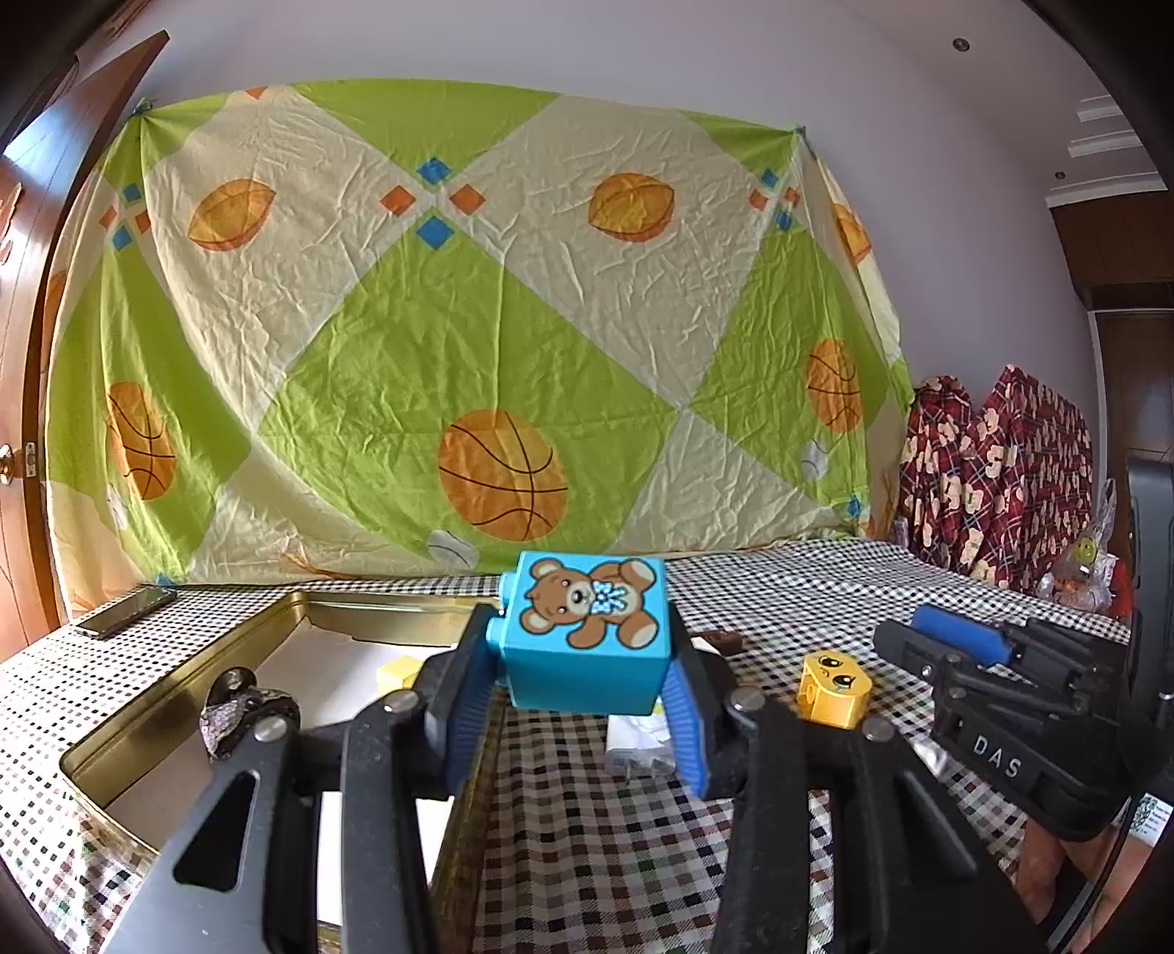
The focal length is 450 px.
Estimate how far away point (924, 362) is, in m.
0.715
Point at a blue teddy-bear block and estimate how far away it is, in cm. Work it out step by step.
Location: (580, 637)
Edges: (488, 629), (669, 637)
Span in pixels = sqrt((669 - 488)**2 + (637 - 629)**2) = 181 px
Real span ~ 4.2 cm
Depth = focal length * real span / span in pixels = 450 * 4.2 / 181 = 10.4 cm
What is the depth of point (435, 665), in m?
0.089
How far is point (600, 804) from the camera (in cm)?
18.1
